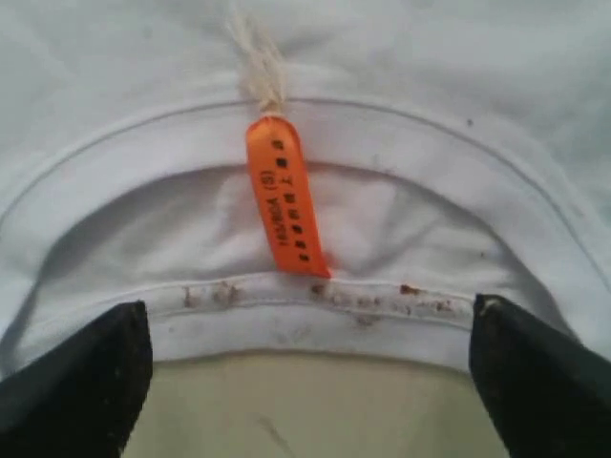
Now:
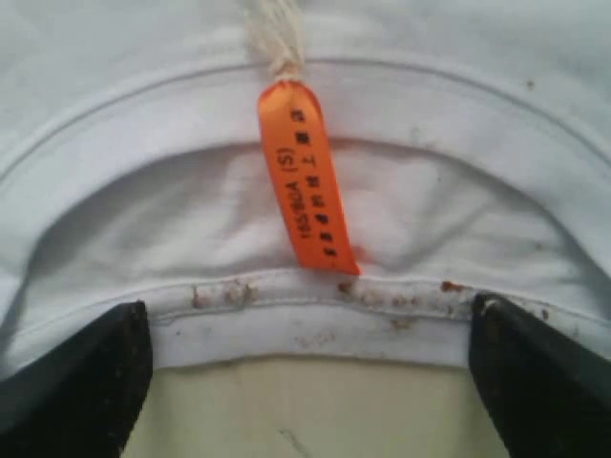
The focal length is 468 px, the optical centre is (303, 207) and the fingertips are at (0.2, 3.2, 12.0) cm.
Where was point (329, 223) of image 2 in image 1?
[304, 233]
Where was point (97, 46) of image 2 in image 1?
[113, 84]
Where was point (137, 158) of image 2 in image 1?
[142, 177]
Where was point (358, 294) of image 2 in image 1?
[328, 295]
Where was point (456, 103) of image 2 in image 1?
[410, 136]
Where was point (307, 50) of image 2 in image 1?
[289, 91]
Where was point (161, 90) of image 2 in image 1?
[165, 121]
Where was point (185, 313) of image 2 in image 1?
[178, 311]
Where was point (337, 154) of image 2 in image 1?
[313, 175]
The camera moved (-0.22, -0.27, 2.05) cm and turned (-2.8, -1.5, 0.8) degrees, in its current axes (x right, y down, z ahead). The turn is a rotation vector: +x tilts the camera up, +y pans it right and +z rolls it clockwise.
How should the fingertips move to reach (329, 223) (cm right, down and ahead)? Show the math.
Same point in image 1: (304, 233)
Lens distortion: small
With the camera's turn undone = (304, 233) rotated by (2.8, 1.5, -0.8) degrees = (316, 210)
Parallax in x = 316 - 329 = -13 px
Pixels from centre = 316 - 303 = 13 px
Depth = (focal length × move right - pixels from centre × move ahead) / parallax = (468 × (-0.22) - 13 × 2.05) / (-13) = (-102.96 - 26.65) / (-13) = -129.61 / (-13) = 10.0 cm
Right of the camera = (x - centre x) × depth / focal length = (329 - 303) × 10.0 / 468 = 0.6 cm
Down from the camera = (y - centre y) × depth / focal length = (223 - 207) × 10.0 / 468 = 0.3 cm
Offset = (right, down, depth) - fingertips = (0.6, 0.3, 10.0) - (0.2, 3.2, 12.0) = (0.4, -2.9, -2.0) cm
Between the fingers? no
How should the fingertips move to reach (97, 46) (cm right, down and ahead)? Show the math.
Same point in image 1: (113, 84)
Lens distortion: small
With the camera's turn undone = (113, 84) rotated by (2.8, 1.5, -0.8) degrees = (123, 63)
Parallax in x = 123 - 97 = 26 px
Pixels from centre = 123 - 303 = -180 px
Depth = (focal length × move right - pixels from centre × move ahead) / parallax = (468 × (-0.22) - (-180) × 2.05) / 26 = (-102.96 - (-369)) / 26 = 266.04 / 26 = 10.2 cm
Right of the camera = (x - centre x) × depth / focal length = (97 - 303) × 10.2 / 468 = -4.5 cm
Down from the camera = (y - centre y) × depth / focal length = (46 - 207) × 10.2 / 468 = -3.5 cm
Offset = (right, down, depth) - fingertips = (-4.5, -3.5, 10.2) - (0.2, 3.2, 12.0) = (-4.7, -6.7, -1.8) cm
Between the fingers? no
